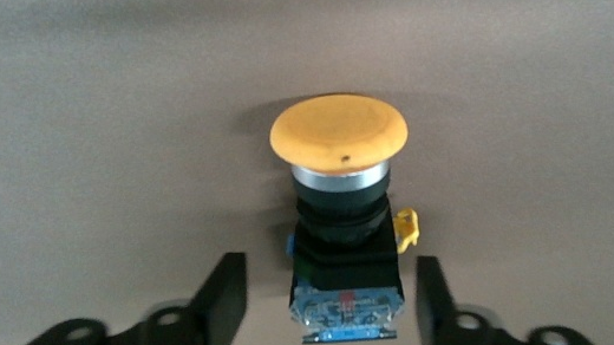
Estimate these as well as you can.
Estimate the camera's range to the round button. In centimeters, please. -> 12.2 cm.
open gripper how much for the round button in centimeters? -> 3.7 cm.
